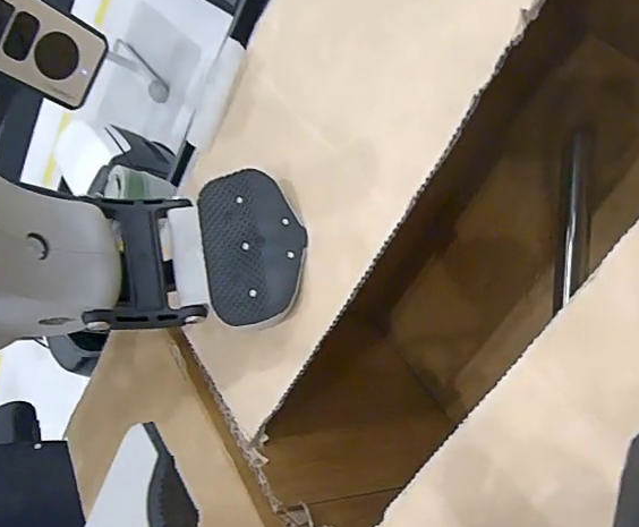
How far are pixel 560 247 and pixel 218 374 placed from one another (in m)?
0.186

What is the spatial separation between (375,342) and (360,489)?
0.132m

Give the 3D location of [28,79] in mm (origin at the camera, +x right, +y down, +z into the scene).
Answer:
(-113, -70, 257)

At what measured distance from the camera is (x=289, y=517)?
0.209 m

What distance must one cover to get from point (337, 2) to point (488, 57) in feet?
0.260

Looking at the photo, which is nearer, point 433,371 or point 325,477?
point 325,477

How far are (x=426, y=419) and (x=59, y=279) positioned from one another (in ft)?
0.630

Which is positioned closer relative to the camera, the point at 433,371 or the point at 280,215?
the point at 280,215

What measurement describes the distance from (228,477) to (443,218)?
0.650 feet

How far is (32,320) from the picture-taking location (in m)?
0.217

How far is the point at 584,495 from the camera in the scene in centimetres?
11.7

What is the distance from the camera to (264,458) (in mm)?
228

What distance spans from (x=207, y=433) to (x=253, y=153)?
11.9cm

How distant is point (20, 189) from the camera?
0.694 feet

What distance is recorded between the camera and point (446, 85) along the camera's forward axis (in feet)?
0.587

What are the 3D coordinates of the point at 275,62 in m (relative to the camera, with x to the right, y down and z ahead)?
(-0.018, -0.080, 0.251)

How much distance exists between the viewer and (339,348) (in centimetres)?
33.2

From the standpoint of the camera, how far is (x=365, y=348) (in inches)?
13.64

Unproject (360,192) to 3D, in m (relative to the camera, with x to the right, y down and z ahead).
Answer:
(0.013, -0.024, 0.204)

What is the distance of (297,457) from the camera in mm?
239
